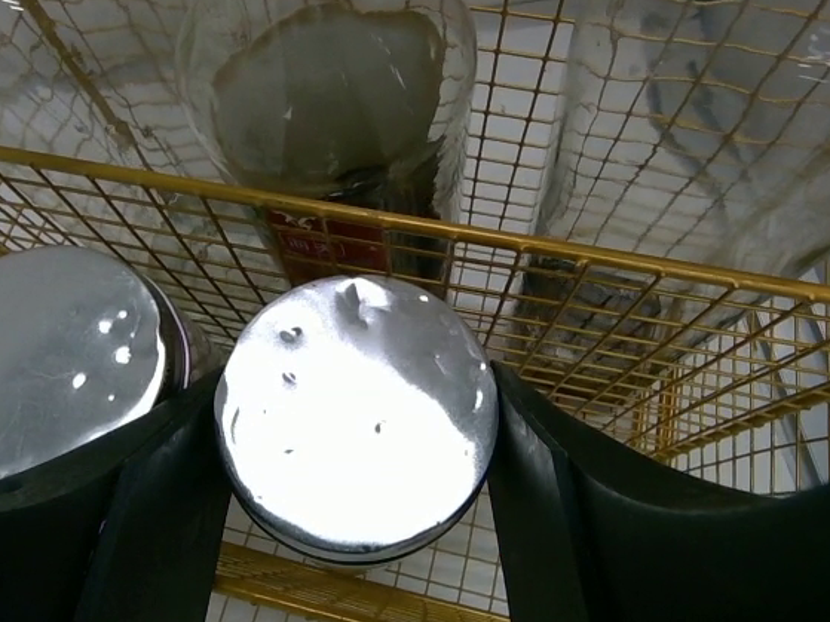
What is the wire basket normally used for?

holding and organizing items

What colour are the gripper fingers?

The gripper fingers are black.

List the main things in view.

two silver-lidded containers, wire basket, clear containers behind it, black gripper fingers

